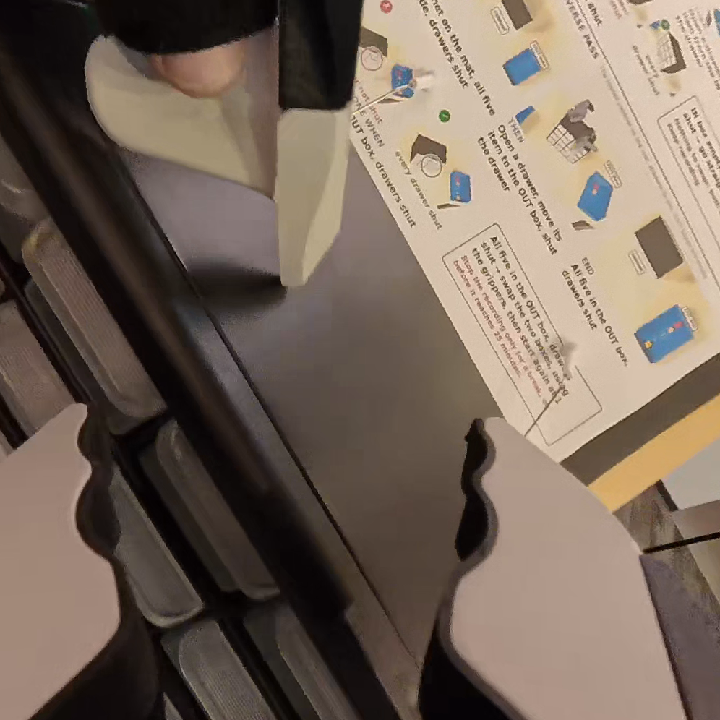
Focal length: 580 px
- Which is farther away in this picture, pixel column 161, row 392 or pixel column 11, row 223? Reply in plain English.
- Of pixel column 161, row 392 and pixel column 11, row 223, the camera is farther from pixel column 11, row 223.
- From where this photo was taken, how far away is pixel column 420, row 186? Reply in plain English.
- The camera is separated from pixel column 420, row 186 by 34.9 cm.
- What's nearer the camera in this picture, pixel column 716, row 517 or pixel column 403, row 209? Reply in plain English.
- When pixel column 716, row 517 and pixel column 403, row 209 are compared by distance to the camera, the closer is pixel column 403, row 209.
